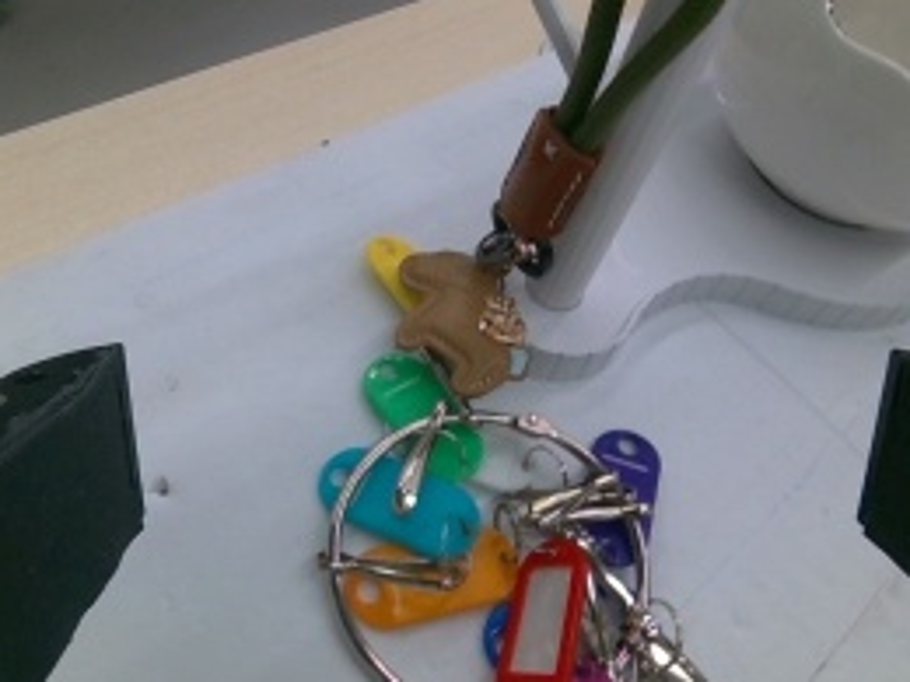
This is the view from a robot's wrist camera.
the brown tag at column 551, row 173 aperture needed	0.8 inches
